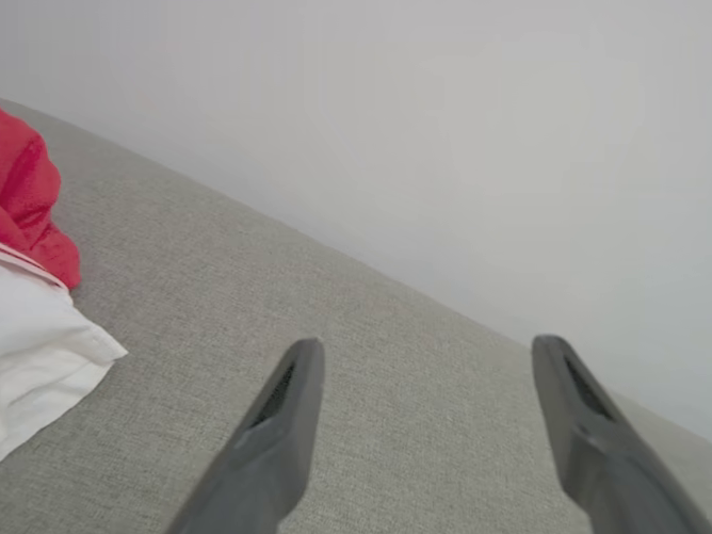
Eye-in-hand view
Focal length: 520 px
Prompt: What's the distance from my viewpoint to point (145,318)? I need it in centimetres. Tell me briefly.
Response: The estimated depth of point (145,318) from the camera is 28.9 cm.

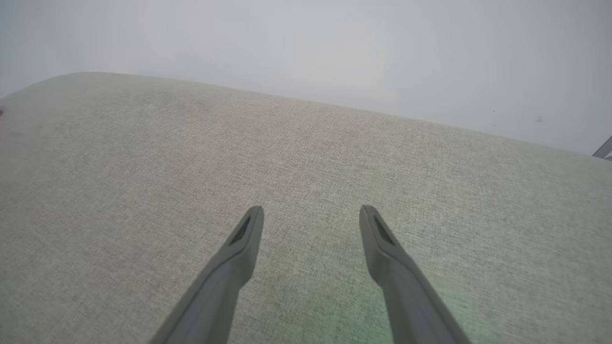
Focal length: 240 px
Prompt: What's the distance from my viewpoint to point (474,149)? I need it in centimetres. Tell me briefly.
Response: The estimated depth of point (474,149) from the camera is 22.3 cm.

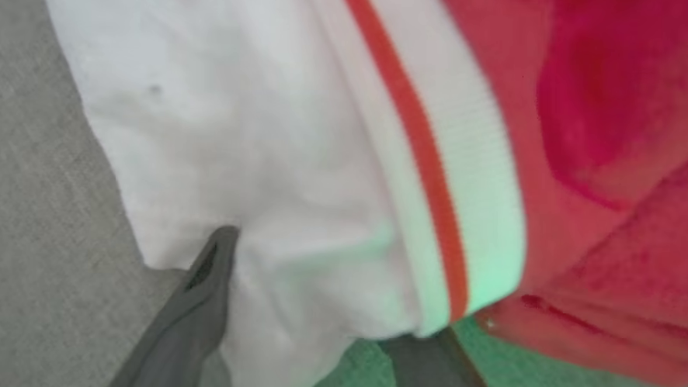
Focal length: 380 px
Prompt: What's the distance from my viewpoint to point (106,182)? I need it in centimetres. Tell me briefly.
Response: The estimated depth of point (106,182) from the camera is 9.9 cm.

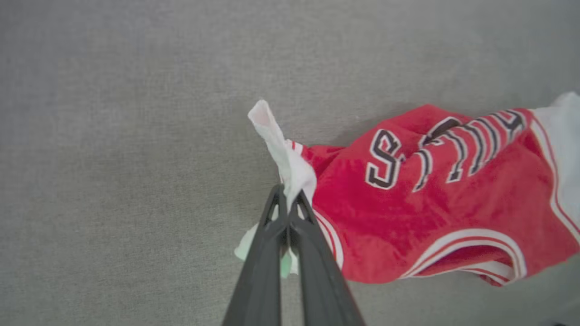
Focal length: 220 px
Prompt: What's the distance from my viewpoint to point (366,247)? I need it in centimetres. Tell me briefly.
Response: The estimated depth of point (366,247) from the camera is 18.2 cm.

